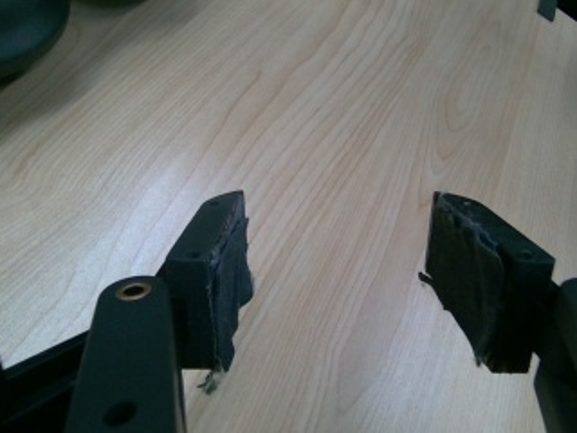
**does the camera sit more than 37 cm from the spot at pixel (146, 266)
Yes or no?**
No.

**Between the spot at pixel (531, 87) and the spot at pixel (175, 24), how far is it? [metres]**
Roughly 0.297 m.

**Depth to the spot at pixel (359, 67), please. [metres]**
About 0.275 m from the camera.

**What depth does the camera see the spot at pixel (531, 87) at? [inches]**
Maybe 13.2 in.

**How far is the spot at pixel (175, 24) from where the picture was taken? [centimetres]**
It's 24.0 cm away.

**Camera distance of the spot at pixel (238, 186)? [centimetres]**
20.6 cm.

